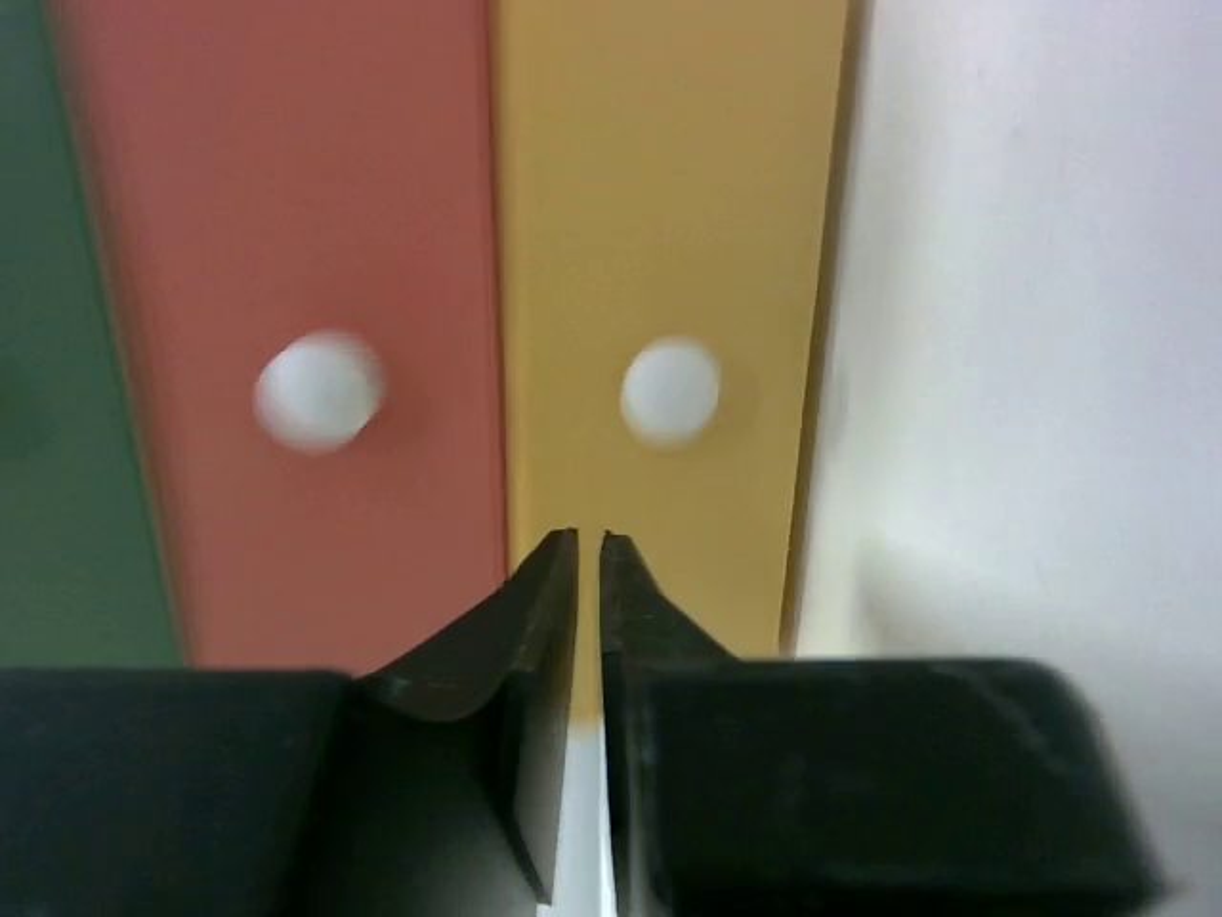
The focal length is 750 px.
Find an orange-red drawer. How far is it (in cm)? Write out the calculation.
Pixel: (291, 157)
Opposite edges: (130, 337), (495, 324)
Span in pixels = √((495 − 130)² + (337 − 324)²) = 365 px
True span ≈ 6.8 cm
Depth = focal length × true span / span in pixels = 750 × 6.8 / 365 = 14.0 cm
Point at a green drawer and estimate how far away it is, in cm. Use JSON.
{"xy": [83, 587], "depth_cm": 15.4}
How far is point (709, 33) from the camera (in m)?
0.137
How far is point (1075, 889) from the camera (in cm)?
2.8
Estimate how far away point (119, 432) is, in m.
0.144
